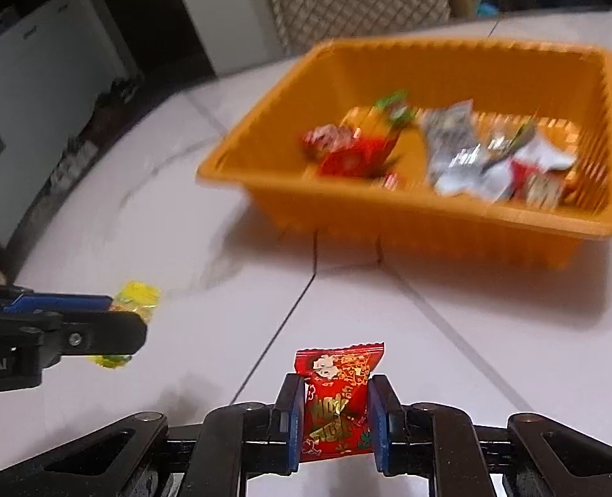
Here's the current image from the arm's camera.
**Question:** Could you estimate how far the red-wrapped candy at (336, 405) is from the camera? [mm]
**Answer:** 136 mm.

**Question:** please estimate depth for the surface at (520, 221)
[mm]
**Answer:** 212 mm.

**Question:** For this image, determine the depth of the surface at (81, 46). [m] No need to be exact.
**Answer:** 2.57 m.

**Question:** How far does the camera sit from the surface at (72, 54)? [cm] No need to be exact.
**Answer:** 248 cm.

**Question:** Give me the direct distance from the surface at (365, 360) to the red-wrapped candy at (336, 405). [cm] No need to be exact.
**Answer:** 2 cm.

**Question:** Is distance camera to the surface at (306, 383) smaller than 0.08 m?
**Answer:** Nope.

